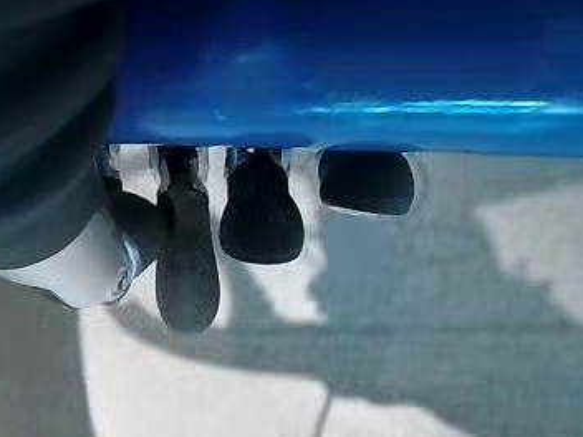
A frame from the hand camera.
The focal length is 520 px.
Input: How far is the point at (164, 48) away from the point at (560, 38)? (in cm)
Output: 6.2
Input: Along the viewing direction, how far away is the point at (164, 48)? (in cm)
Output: 9.7
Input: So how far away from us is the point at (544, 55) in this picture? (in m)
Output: 0.085
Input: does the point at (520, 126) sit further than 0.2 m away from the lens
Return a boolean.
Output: false
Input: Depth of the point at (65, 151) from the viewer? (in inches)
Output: 2.6
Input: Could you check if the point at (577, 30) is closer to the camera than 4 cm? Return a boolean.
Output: false
